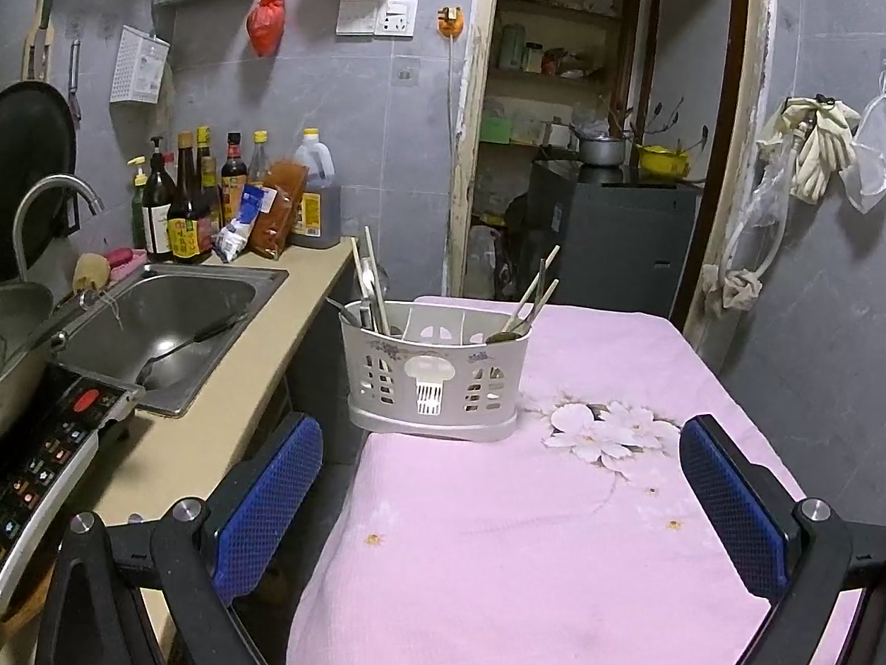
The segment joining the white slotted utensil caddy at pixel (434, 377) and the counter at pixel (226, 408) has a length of 0.251 m.
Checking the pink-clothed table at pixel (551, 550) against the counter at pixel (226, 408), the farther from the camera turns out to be the counter.
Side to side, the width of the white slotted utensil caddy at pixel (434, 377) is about 0.176 m.
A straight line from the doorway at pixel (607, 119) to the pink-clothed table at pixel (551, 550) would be 2.162 m long.
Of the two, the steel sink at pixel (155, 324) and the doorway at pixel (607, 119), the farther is the doorway.
